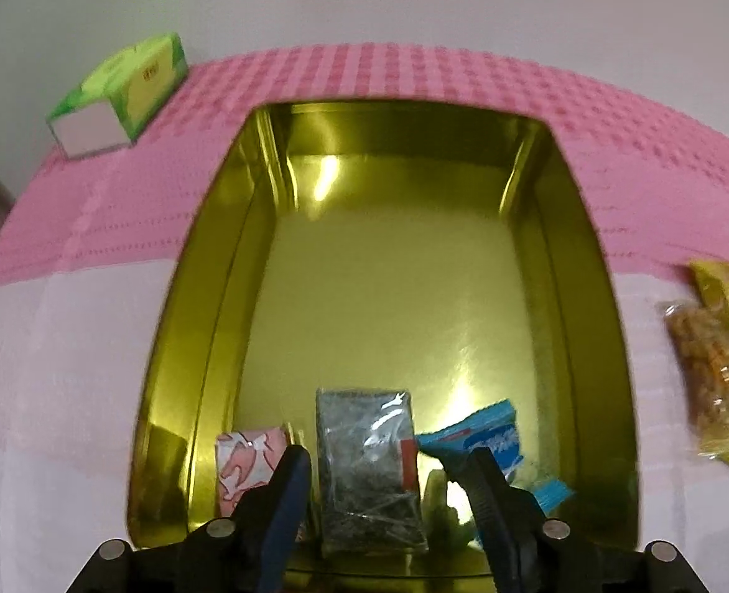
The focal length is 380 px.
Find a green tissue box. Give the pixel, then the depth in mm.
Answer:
(123, 95), 250 mm

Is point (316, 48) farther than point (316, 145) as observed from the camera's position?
Yes

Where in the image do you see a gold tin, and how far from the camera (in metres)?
[589,282], 0.148 metres

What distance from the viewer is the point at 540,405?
155 mm

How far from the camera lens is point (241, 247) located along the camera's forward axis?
19.8 centimetres

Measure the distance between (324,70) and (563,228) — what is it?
0.888 feet

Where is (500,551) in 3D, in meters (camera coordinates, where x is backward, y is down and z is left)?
(-0.066, 0.055, -0.030)

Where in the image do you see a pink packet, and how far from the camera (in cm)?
[244,462], 12.4 cm

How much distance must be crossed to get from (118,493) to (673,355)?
30.4 centimetres

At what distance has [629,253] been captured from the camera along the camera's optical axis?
0.20 metres

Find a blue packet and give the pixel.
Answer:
(484, 437)

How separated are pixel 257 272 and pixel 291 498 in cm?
13.0

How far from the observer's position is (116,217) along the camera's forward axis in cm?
23.2

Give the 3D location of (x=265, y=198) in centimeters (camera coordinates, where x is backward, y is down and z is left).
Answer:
(-21.9, -5.9, 5.8)

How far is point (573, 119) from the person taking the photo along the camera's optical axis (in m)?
0.28

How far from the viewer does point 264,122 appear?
208 mm

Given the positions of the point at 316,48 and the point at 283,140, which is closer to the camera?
the point at 283,140

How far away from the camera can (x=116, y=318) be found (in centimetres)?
18.9

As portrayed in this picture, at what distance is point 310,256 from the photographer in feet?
0.65

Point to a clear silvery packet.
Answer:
(366, 468)

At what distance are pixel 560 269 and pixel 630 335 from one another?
0.181 feet

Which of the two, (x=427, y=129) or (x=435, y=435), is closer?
(x=435, y=435)

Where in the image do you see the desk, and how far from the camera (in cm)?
(61,369), 17.3 cm
